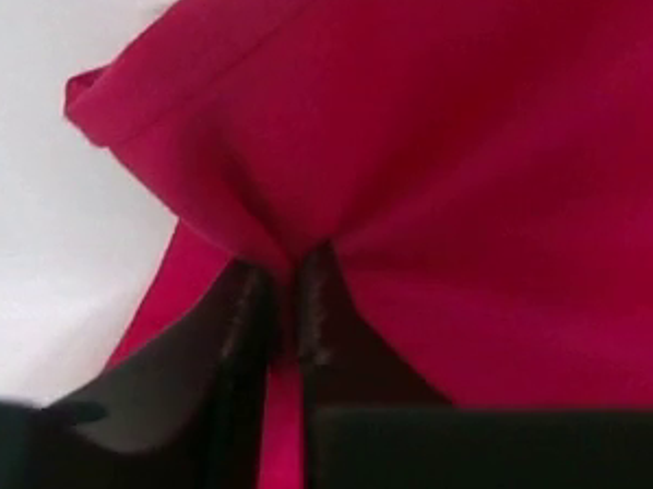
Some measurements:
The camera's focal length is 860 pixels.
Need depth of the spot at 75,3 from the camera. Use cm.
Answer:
~13.4 centimetres
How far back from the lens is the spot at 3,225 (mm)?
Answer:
~160 millimetres
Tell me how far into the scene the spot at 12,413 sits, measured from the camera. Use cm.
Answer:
~3.5 centimetres
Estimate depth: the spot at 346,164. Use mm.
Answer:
~132 millimetres
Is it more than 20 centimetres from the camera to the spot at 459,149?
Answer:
No
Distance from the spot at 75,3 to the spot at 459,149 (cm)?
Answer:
~6.5 centimetres
